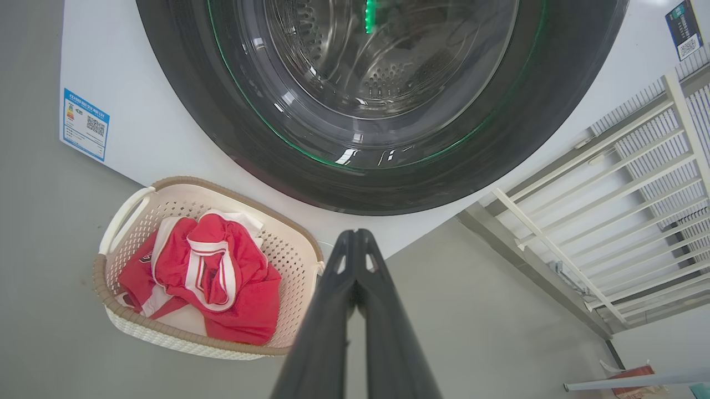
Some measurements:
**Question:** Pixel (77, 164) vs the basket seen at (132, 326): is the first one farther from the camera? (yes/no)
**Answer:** Yes

